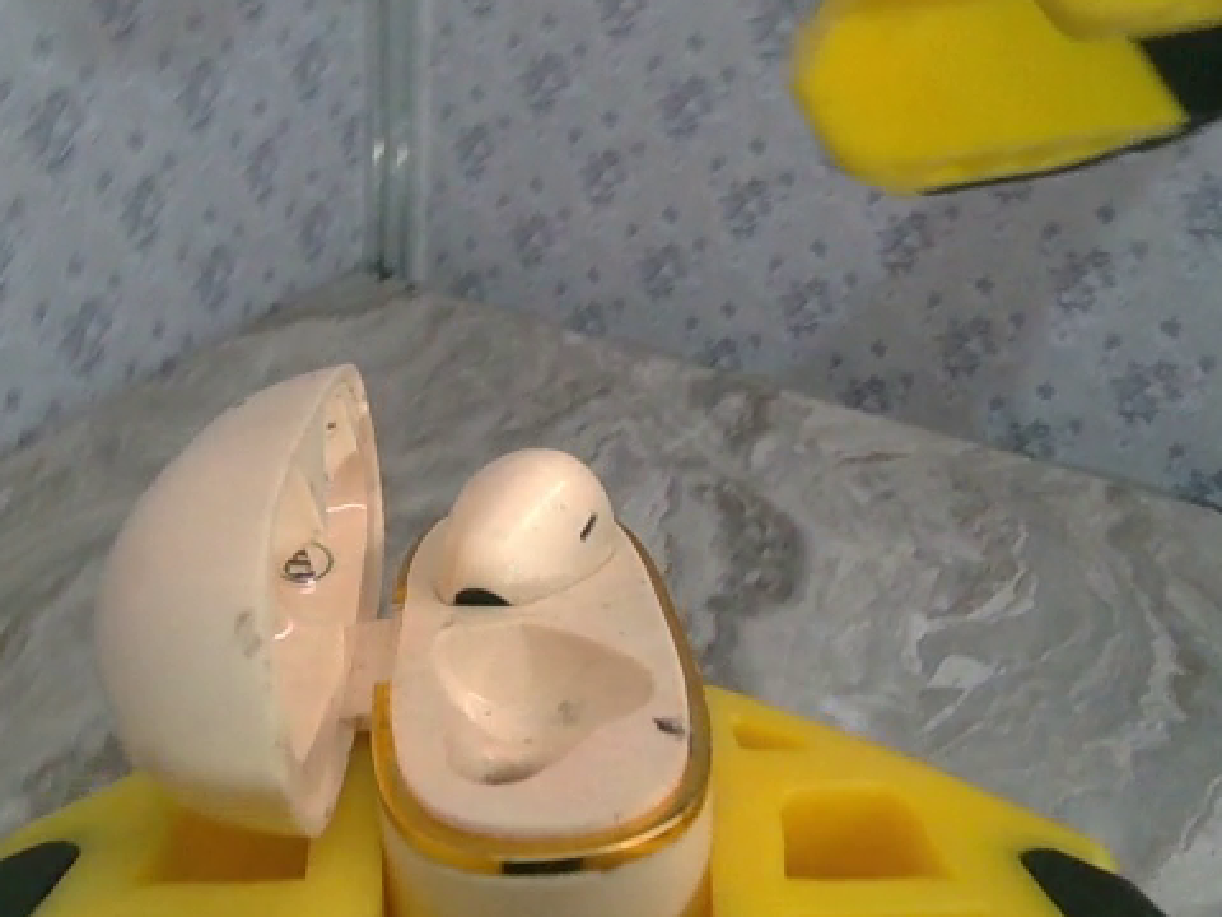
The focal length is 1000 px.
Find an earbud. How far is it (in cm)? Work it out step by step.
Position in the image: (533, 520)
Opposite edges: (446, 527), (614, 527)
Size in pixels = 614 - 446 = 168 px
Actual size ≈ 1.5 cm
Depth = focal length * actual size / size in pixels = 1000 * 1.5 / 168 = 8.9 cm
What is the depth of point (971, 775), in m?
0.409
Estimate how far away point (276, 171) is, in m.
0.749
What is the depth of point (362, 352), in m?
0.705
